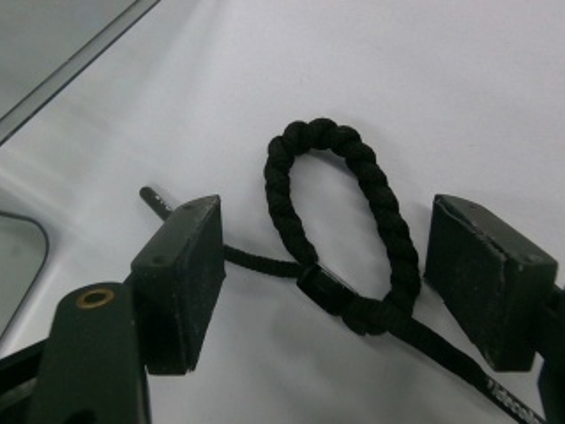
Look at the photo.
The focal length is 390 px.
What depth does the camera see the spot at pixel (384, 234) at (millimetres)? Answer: about 103mm
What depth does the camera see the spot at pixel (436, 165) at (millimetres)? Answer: about 111mm
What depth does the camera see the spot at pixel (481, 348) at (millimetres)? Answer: about 72mm
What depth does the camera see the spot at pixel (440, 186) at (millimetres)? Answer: about 109mm
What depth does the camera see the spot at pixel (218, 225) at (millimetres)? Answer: about 92mm
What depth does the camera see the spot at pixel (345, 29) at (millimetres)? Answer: about 124mm
